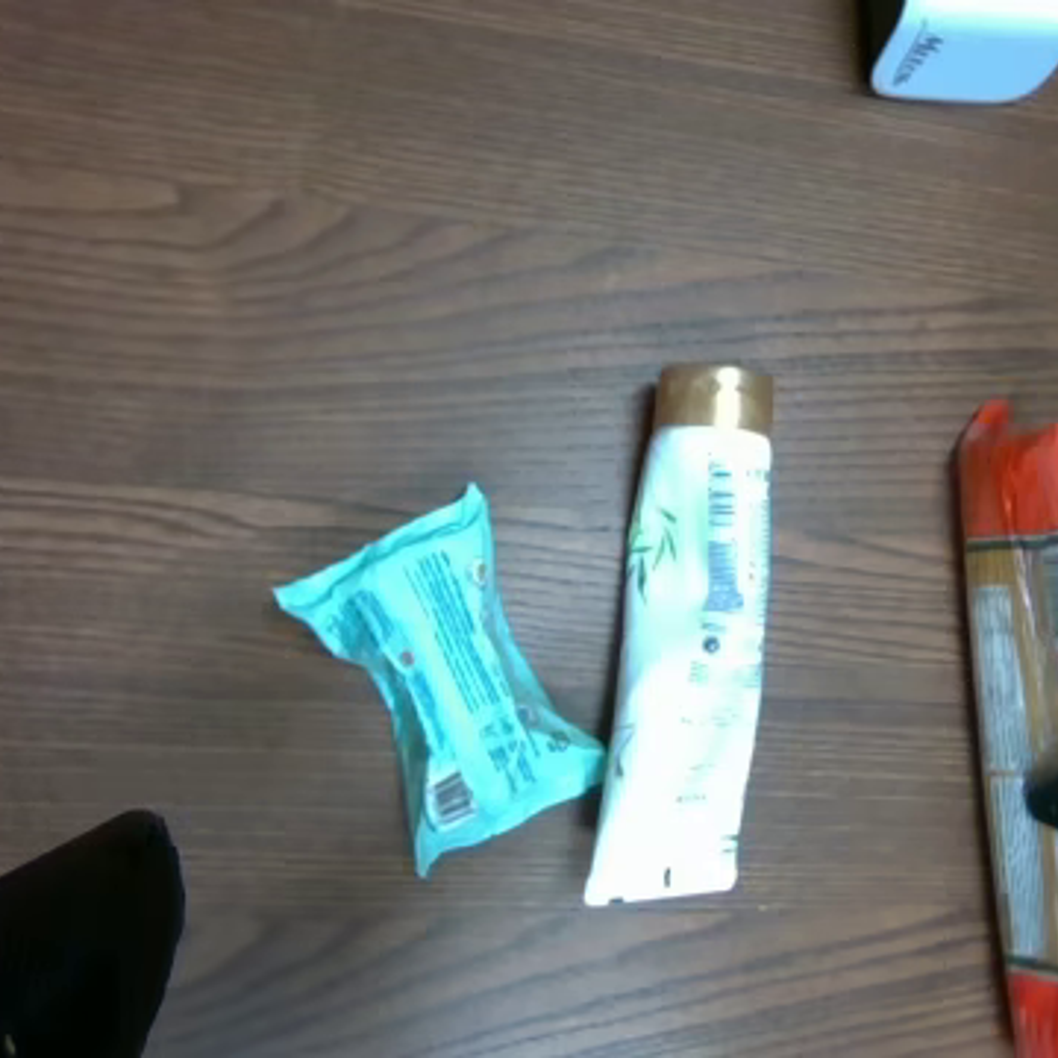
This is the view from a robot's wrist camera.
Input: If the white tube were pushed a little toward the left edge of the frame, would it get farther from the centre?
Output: No
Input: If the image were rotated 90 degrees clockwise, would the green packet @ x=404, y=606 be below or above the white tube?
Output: Above
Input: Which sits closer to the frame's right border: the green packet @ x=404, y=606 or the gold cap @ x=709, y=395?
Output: The gold cap
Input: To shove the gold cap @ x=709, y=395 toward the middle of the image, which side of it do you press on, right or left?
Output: Right
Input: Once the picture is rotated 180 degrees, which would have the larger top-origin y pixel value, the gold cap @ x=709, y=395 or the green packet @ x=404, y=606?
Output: The gold cap
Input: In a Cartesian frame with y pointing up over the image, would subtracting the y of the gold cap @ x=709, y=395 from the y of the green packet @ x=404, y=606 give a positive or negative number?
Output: Negative
